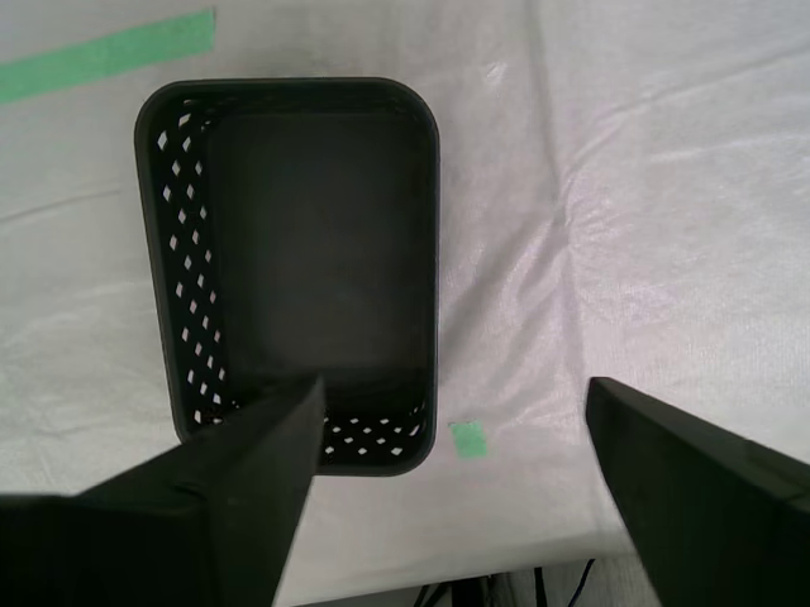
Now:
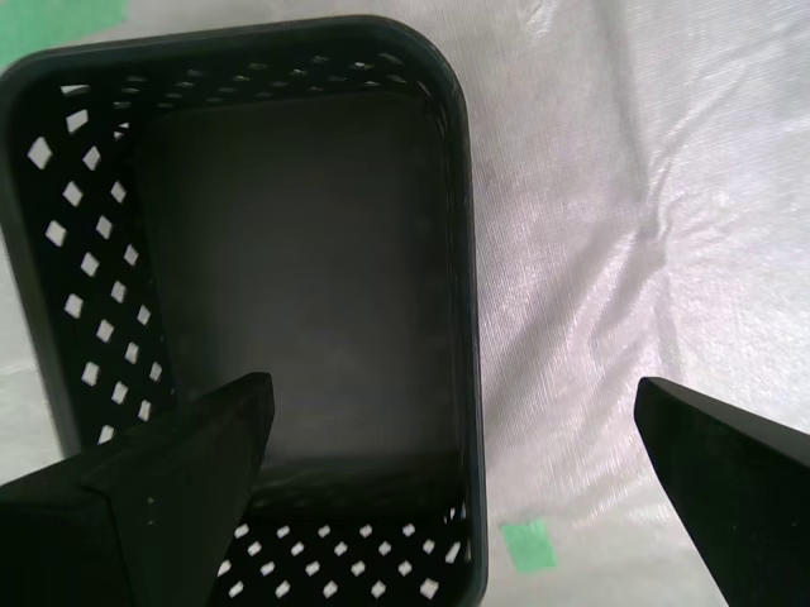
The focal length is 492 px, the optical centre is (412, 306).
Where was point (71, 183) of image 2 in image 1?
[175, 161]
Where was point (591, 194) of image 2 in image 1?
[523, 193]
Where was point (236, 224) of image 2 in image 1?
[277, 196]
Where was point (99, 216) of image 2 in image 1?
[188, 184]
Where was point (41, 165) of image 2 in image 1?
[162, 147]
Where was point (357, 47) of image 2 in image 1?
[375, 92]
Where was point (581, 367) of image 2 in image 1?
[510, 312]
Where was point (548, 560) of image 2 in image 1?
[481, 451]
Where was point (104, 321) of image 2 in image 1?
[187, 256]
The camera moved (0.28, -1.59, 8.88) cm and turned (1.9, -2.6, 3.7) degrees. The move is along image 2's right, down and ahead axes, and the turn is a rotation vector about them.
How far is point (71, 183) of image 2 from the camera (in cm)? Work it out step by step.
In image 1: (175, 161)
Lens distortion: small
Corrected for the turn = (175, 161) rotated by (-1.9, 2.6, -3.7) degrees = (196, 196)
Disparity in x = 196 - 71 = 125 px
Pixels from centre = 196 - 412 = -216 px
Depth = (focal length * move right - pixels from centre * move ahead) / disparity = (492 * 0.28 - (-216) * 8.88) / 125 = (137.76 - (-1918.08)) / 125 = 2055.84 / 125 = 16.4 cm
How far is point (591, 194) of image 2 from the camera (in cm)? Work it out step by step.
In image 1: (523, 193)
Lens distortion: small
Corrected for the turn = (523, 193) rotated by (-1.9, 2.6, -3.7) degrees = (539, 201)
Disparity in x = 539 - 591 = -52 px
Pixels from centre = 539 - 412 = 127 px
Depth = (focal length * move right - pixels from centre * move ahead) / disparity = (492 * 0.28 - 127 * 8.88) / (-52) = (137.76 - 1127.76) / (-52) = -990 / (-52) = 19.0 cm
